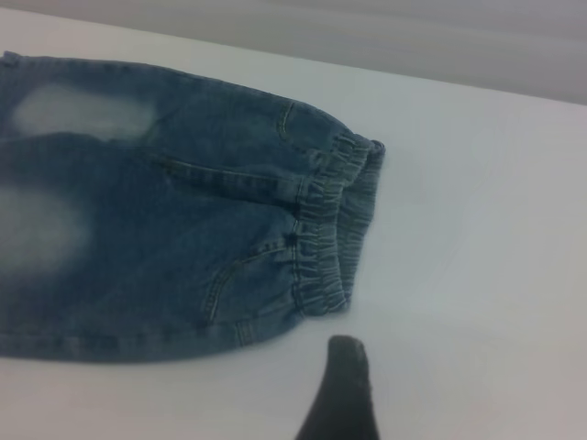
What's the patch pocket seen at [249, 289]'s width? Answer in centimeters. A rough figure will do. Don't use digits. eight centimetres
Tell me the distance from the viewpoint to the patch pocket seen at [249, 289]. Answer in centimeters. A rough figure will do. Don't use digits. fifty centimetres
